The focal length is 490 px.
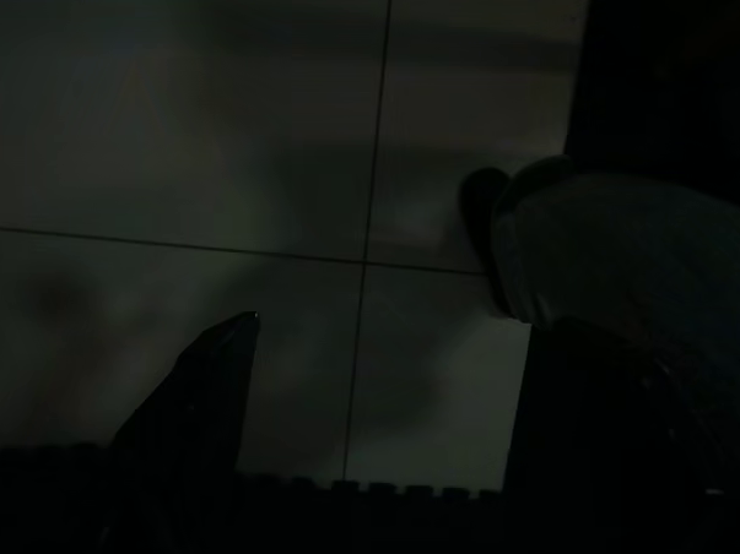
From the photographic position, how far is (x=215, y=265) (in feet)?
1.967

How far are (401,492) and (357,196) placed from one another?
402 millimetres

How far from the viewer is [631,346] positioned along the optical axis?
3.38 inches

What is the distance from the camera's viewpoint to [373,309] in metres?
0.613

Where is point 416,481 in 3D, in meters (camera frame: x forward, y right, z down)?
(0.666, 0.063, 0.278)

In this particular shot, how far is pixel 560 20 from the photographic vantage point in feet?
1.737

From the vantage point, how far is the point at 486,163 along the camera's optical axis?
570 mm

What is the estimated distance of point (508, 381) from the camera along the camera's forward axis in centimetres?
63.4

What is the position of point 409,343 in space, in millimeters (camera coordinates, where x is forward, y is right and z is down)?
(623, 50, 85)

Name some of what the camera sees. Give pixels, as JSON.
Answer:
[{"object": "tiled floor", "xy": [225, 139]}]

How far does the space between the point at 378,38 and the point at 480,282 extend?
0.306 m

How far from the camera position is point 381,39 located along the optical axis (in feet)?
1.763

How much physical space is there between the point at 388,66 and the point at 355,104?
2.18 inches

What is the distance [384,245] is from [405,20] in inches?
9.95

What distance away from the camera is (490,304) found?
0.610m
